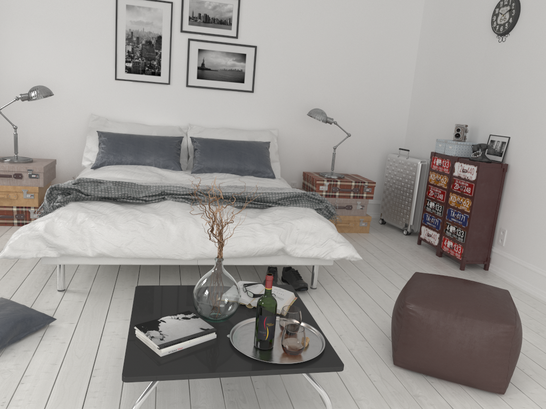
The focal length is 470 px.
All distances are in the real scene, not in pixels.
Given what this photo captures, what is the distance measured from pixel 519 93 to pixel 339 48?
6.71 ft

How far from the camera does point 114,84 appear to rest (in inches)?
190

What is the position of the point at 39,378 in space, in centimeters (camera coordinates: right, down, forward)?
(-103, 77, 208)

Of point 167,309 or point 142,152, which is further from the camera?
point 142,152

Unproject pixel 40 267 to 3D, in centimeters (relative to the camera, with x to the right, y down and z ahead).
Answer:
(-164, 45, 334)

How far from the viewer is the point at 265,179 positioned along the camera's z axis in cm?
455

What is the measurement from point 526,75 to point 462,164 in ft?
2.77

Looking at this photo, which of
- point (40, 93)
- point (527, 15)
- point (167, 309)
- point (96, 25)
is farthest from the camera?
point (96, 25)

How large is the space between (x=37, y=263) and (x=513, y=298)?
138 inches

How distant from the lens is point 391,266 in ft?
13.1

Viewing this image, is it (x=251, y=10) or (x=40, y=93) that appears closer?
(x=40, y=93)

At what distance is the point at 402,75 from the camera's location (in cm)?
546

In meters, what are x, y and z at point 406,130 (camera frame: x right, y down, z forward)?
(1.59, -0.88, 5.62)

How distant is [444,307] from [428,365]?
11.5 inches

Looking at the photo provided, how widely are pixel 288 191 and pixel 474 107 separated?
1991 mm

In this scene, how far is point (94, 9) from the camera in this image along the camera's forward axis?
15.2 feet

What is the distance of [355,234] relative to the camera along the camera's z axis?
4951 millimetres

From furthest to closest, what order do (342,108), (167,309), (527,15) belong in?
(342,108)
(527,15)
(167,309)

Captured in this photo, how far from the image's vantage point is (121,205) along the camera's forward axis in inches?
125

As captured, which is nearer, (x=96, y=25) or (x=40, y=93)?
(x=40, y=93)

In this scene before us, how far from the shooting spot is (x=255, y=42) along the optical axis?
5023 mm

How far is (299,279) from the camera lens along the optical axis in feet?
10.8

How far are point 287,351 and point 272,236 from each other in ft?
4.17
